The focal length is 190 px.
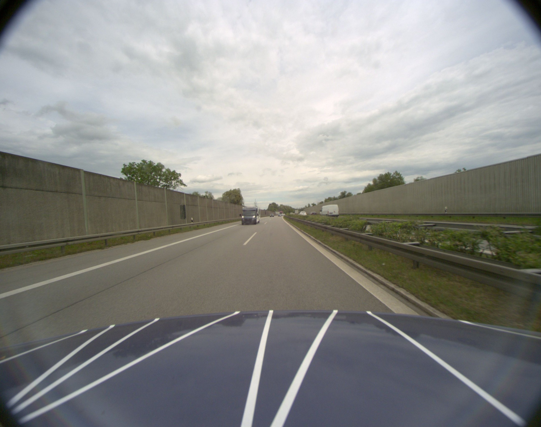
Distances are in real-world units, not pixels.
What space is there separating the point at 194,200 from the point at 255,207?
9.24m

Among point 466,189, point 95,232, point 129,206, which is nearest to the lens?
point 95,232

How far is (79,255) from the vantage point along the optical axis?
8.30m

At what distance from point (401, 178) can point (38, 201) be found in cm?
8698

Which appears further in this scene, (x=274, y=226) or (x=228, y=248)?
(x=274, y=226)

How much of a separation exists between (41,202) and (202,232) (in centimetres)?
980

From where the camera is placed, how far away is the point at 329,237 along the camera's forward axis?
10178 millimetres

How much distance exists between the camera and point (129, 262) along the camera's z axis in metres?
6.98

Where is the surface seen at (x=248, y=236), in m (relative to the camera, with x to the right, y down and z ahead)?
(-1.63, 1.51, 13.56)

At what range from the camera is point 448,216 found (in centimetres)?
1725

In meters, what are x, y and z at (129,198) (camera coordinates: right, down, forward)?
(-10.41, -1.28, 13.92)

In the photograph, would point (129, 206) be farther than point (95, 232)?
Yes

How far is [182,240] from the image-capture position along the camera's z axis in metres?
12.4

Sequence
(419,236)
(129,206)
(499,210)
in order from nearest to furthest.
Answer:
(419,236), (129,206), (499,210)

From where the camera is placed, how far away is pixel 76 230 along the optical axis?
33.1ft

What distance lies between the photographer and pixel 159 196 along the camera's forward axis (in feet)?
57.6

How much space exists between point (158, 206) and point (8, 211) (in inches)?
383

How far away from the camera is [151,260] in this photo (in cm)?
720

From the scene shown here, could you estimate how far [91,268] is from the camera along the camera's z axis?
246 inches

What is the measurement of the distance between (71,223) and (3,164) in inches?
134

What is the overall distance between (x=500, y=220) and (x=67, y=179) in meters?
26.9

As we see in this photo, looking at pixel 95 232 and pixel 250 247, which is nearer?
pixel 250 247

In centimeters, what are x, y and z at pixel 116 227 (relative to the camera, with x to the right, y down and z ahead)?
(-1029, 78, 1263)
